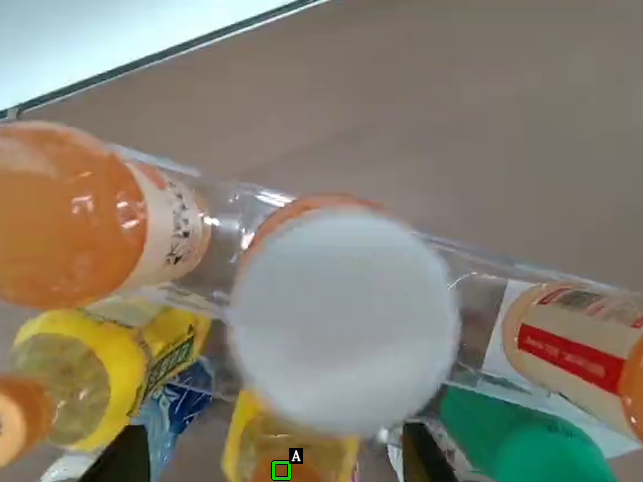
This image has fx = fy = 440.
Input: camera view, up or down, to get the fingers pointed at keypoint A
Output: down
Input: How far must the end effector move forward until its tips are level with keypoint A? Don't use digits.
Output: one centimetre
